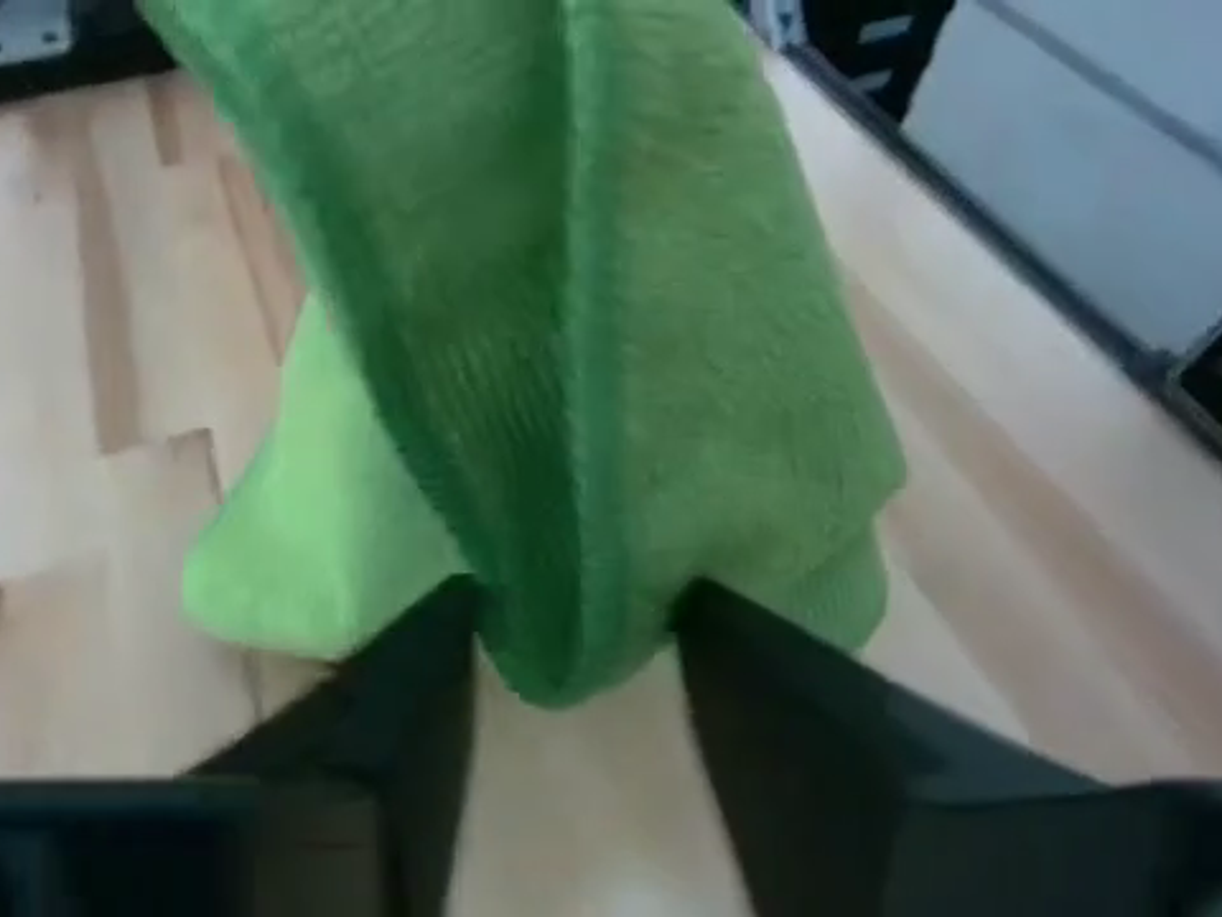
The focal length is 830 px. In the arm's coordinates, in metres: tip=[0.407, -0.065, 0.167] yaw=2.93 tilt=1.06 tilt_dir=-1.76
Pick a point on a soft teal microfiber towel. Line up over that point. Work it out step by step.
Soft teal microfiber towel: pixel (586, 424)
Where the gripper would land: (582, 610)
Gap right in the picture ≈ 0.000 m
Gap up in the picture ≈ 0.009 m
Picture right, in the arm's axes = (cos(yaw), sin(yaw)) = (cos(2.93), sin(2.93)) = (-0.978, 0.210)
Picture up, in the arm's axes = (-sin(yaw), cos(yaw)) = (-0.210, -0.978)
Move = gap right × picture right + gap up × picture up = 0.000 × (-0.978, 0.210) + 0.009 × (-0.210, -0.978) = (-0.002, -0.009) m
New position = tip + move = (0.407, -0.065) + (-0.002, -0.009) = (0.405, -0.074) m
Length of the move = √((-0.002)² + (-0.009)²) = 0.009 m
Lined up before the move (within 0.02 m)? 0.009 < 0.02, so yes
